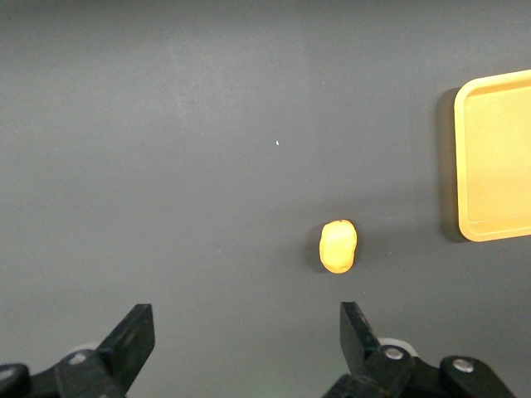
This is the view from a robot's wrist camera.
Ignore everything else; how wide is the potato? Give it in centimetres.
That'd be about 6.1 cm.

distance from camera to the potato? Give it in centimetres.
About 52.0 cm from the camera.

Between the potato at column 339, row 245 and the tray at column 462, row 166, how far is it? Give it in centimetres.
It's about 23.7 cm.

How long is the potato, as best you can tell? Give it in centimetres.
Estimated 9.0 cm.

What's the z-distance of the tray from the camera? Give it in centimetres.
The tray sits about 51.6 cm away.

